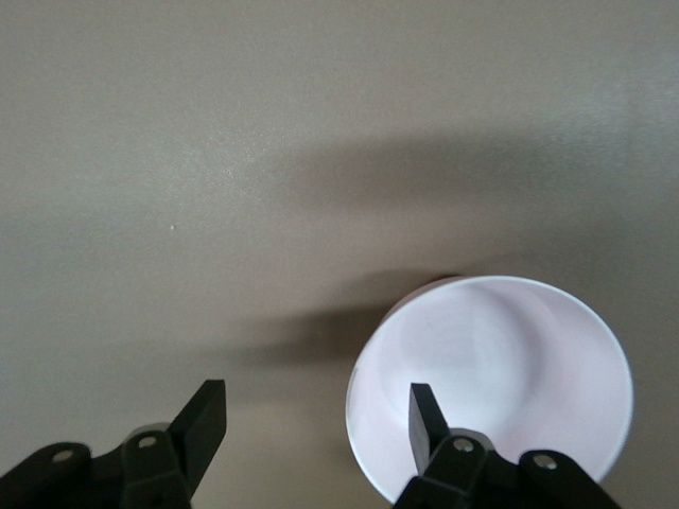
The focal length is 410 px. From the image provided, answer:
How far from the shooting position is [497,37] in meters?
0.182

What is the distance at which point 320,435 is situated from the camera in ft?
0.721

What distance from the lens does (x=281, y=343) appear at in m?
0.211

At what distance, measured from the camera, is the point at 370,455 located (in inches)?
6.96

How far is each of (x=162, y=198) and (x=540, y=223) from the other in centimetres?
18.2

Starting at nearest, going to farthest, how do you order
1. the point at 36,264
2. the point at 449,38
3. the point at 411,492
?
1. the point at 411,492
2. the point at 449,38
3. the point at 36,264

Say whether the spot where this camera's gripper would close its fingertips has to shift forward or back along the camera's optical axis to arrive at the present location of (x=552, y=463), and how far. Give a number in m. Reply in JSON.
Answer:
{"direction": "back", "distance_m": 0.063}

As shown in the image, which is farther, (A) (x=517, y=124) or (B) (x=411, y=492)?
(A) (x=517, y=124)

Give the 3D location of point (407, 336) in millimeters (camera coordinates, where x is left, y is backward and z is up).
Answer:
(-32, -204, -38)

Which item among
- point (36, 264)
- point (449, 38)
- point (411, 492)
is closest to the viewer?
point (411, 492)

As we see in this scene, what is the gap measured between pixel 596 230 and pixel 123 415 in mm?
261

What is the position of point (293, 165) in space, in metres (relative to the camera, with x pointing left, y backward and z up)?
(0.023, -0.194, 0.044)

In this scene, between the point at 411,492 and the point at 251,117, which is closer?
the point at 411,492

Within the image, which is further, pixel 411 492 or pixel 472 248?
pixel 472 248

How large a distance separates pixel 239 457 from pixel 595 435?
176 millimetres

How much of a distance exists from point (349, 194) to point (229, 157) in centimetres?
5.9

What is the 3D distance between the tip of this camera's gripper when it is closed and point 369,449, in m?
0.034

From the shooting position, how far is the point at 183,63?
0.186 m

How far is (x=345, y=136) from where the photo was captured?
191mm

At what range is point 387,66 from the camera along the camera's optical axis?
185mm

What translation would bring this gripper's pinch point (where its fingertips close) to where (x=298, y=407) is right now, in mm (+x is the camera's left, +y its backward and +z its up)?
(13, -53, -16)

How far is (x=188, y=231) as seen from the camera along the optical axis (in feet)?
0.659

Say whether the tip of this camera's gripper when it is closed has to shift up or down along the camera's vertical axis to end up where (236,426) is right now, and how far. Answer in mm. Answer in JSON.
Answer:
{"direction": "down", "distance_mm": 28}

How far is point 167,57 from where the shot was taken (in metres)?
0.186

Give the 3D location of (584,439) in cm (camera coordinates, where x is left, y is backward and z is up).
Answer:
(-10.8, -18.2, -8.1)

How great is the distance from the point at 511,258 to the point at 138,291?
0.187m

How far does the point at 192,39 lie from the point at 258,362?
15.7cm
